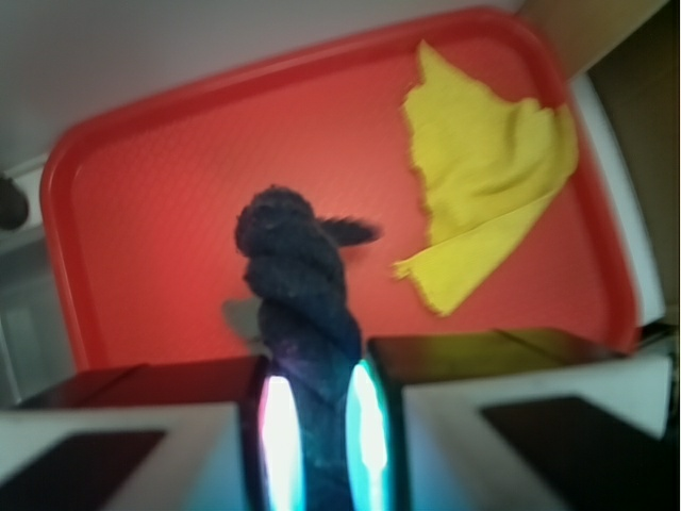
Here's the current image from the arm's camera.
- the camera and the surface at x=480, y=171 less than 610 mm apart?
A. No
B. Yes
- B. Yes
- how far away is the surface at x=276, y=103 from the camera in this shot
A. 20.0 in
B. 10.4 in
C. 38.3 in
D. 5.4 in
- B. 10.4 in
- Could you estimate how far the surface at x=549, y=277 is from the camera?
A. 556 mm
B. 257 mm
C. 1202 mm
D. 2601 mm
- B. 257 mm
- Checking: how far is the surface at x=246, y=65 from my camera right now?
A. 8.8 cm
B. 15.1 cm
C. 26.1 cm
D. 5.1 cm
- C. 26.1 cm
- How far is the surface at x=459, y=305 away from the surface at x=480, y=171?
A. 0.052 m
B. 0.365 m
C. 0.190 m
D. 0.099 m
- D. 0.099 m
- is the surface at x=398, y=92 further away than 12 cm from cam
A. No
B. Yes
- B. Yes
